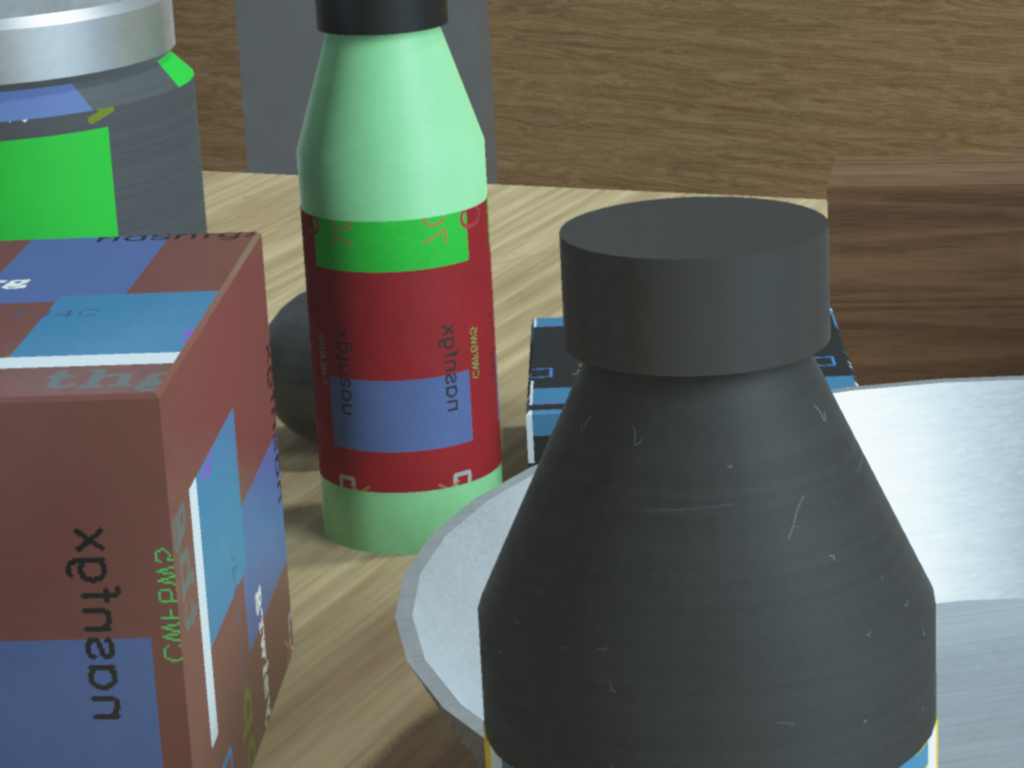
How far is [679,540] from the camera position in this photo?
0.29 meters

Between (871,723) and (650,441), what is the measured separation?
0.129 feet

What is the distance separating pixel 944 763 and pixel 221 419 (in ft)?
0.48

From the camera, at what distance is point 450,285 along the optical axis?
2.018 feet

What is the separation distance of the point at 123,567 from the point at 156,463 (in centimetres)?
1.9

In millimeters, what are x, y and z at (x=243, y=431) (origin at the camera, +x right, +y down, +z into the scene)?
(-52, 9, 519)

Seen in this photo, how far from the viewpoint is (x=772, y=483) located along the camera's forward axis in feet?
0.96

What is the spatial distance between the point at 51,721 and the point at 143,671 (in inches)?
0.73

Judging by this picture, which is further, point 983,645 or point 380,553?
point 380,553

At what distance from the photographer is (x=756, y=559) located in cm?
29.2

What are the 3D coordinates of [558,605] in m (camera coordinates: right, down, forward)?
(0.005, 0.024, 0.297)

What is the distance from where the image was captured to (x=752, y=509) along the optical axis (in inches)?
11.51

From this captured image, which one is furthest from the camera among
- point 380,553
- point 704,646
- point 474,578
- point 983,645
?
point 380,553

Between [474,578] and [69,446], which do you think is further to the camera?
[474,578]

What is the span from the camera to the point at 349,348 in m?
0.62

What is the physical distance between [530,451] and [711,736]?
1.132ft

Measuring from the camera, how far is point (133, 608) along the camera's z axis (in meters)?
0.45

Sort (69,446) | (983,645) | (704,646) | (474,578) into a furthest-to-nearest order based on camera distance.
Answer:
(983,645), (474,578), (69,446), (704,646)

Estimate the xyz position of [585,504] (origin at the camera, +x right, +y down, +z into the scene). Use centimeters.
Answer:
(0.8, 1.3, 29.8)

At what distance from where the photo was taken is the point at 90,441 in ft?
1.45

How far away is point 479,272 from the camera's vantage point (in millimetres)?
622

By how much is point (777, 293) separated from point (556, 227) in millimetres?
649

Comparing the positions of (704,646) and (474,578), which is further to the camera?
(474,578)
